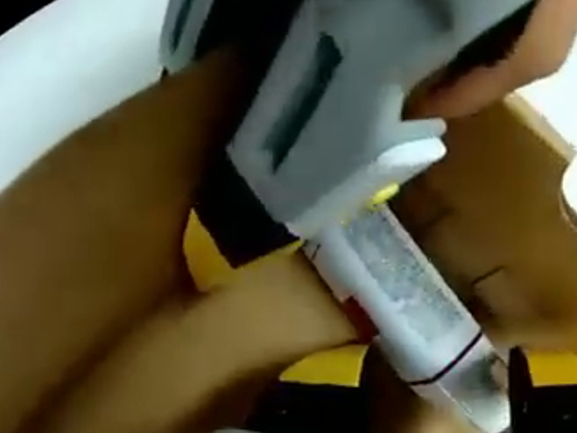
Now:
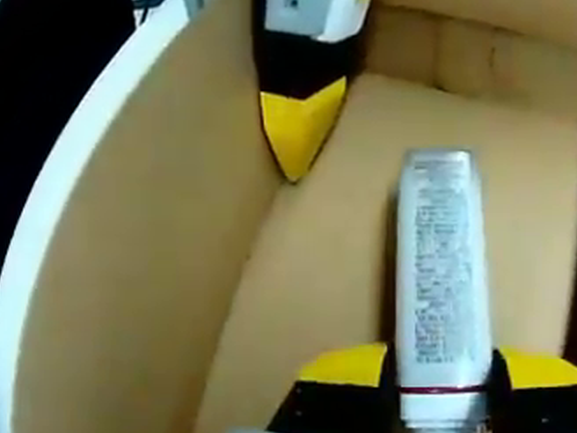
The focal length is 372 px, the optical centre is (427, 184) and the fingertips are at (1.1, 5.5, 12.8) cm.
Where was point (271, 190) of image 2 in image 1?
[169, 288]
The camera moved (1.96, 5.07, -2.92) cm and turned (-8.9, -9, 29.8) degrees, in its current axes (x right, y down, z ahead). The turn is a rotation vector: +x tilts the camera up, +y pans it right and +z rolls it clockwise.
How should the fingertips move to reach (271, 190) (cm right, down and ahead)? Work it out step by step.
Same point in image 1: (169, 288)
Lens distortion: too large to triangulate
Depth by eye ≈ 14.7 cm
Right of the camera ≈ -6.6 cm
Down from the camera ≈ 0.3 cm
From the fingertips = (right, down, depth) - fingertips = (-6.6, 0.3, 14.7) - (1.1, 5.5, 12.8) = (-7.7, -5.2, 1.9) cm
Between the fingers? no
